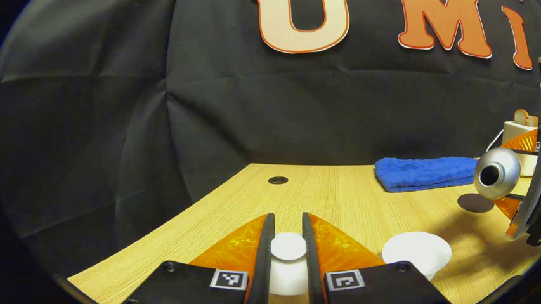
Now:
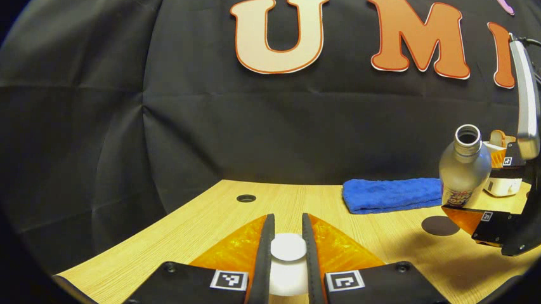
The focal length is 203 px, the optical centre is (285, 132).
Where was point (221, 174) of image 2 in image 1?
[249, 157]
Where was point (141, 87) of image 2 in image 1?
[164, 73]
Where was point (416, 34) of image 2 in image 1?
[438, 14]
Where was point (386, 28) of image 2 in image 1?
[409, 8]
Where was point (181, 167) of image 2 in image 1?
[209, 153]
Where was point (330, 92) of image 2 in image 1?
[359, 70]
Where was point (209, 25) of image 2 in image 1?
[230, 10]
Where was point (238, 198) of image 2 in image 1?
[270, 181]
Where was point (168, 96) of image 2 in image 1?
[192, 81]
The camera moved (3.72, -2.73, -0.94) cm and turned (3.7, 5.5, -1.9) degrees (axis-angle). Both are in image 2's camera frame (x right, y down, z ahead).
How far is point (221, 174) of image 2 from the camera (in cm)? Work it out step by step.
In image 1: (249, 157)
Lens distortion: too large to triangulate
Depth ≈ 69.5 cm
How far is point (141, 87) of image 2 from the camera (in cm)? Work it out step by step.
In image 1: (164, 73)
Lens distortion: too large to triangulate
Depth ≈ 55.5 cm
